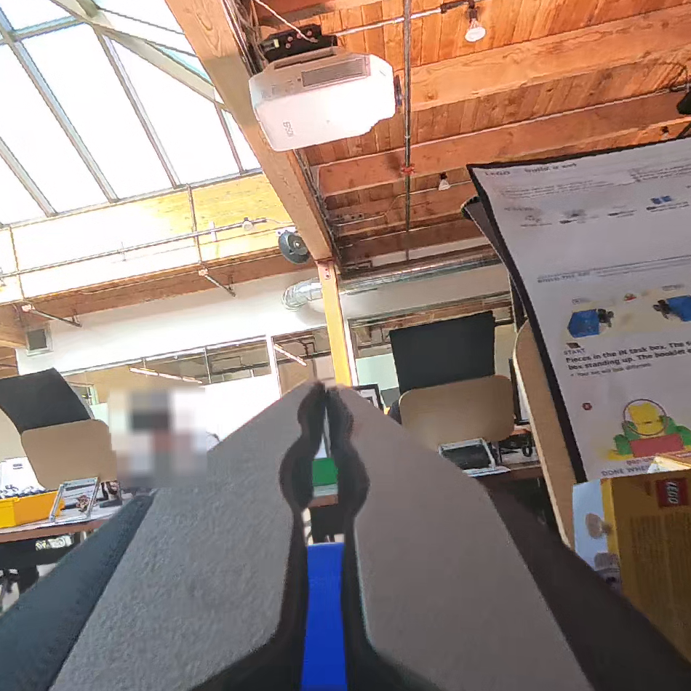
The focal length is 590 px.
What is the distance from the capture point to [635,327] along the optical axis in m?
0.478

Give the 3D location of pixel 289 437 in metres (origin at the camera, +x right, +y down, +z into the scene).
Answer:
(-0.011, 0.019, 0.108)

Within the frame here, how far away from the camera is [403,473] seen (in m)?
0.098

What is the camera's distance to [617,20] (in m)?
4.697

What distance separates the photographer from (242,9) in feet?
11.227

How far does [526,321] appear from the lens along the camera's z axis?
49.4 cm

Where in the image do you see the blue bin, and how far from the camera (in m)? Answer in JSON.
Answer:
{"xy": [324, 612], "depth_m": 0.398}

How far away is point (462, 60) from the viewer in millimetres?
4743

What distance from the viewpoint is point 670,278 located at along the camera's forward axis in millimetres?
508

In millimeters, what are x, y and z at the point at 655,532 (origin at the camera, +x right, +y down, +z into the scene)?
(167, 105, 307)

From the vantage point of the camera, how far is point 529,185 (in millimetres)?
642
